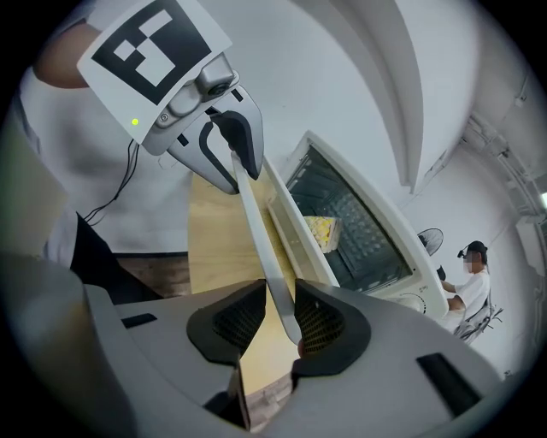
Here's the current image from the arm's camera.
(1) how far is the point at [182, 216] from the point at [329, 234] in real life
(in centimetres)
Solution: approx. 65.8 cm
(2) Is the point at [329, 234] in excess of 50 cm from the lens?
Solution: no
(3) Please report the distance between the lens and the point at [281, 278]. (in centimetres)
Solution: approx. 11.5 cm
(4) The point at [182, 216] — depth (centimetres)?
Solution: approx. 56.4 cm
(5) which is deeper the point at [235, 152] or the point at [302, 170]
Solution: the point at [302, 170]
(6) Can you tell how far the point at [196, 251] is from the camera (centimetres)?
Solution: approx. 24.5 cm
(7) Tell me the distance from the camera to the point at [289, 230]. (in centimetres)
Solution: approx. 35.0 cm
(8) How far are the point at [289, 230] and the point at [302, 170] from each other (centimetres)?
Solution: approx. 16.8 cm
